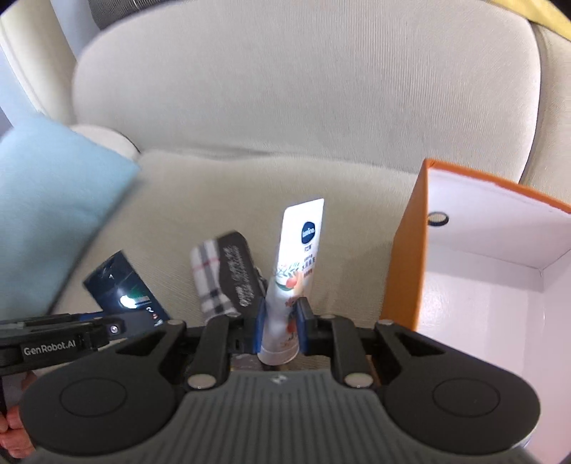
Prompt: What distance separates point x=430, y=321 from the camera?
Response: Approximately 222 millimetres.

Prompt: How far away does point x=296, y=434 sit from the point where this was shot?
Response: About 40 millimetres from the camera.

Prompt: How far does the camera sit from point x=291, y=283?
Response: I'd say 137 millimetres.

